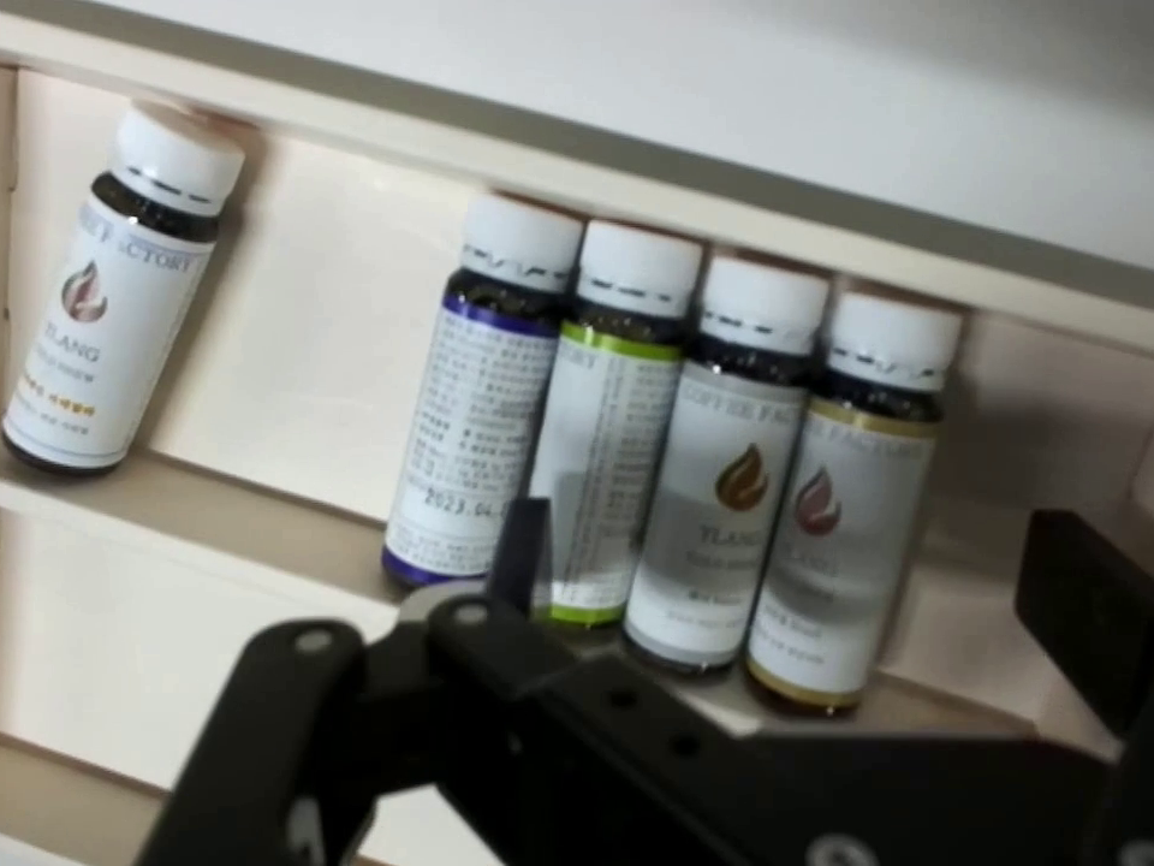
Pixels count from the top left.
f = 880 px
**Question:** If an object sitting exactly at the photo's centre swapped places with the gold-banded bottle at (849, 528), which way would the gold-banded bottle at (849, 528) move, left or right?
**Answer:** left

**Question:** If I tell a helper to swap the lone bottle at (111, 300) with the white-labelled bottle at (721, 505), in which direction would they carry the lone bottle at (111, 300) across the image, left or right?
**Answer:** right

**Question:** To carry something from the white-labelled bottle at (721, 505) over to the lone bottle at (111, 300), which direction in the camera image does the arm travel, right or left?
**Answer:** left

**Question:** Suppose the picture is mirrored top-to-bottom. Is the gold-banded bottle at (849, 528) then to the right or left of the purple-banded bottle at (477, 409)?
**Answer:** right

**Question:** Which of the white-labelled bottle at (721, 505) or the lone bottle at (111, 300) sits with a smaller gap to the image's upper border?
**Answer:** the lone bottle

